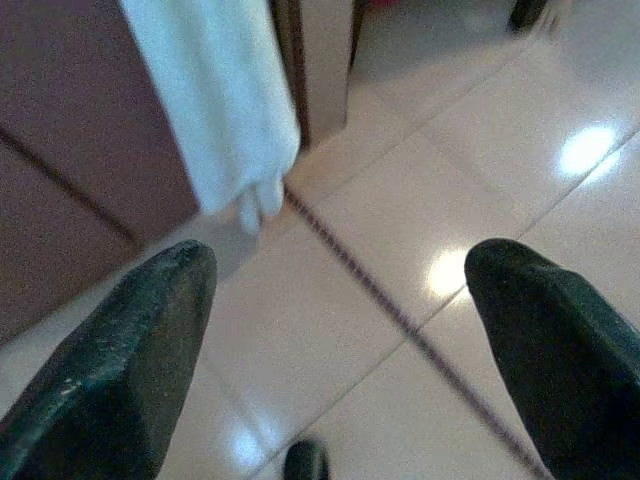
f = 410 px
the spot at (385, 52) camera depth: 90.1 centimetres
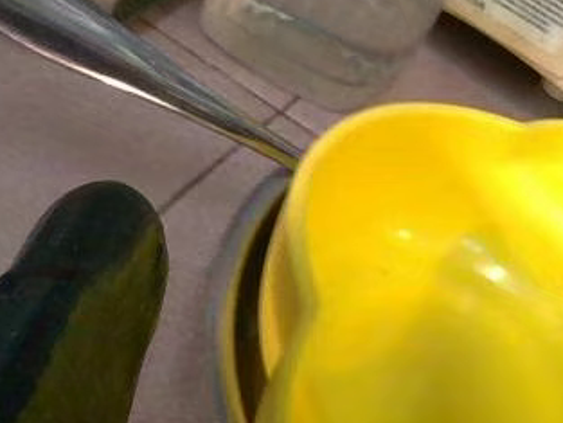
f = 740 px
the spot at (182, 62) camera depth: 24.7 centimetres
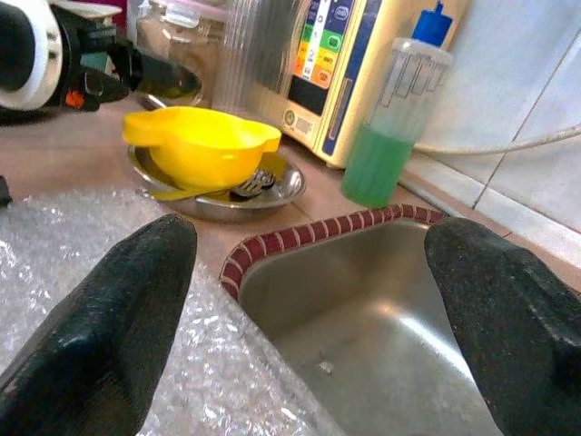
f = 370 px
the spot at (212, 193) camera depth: 31.2 centimetres
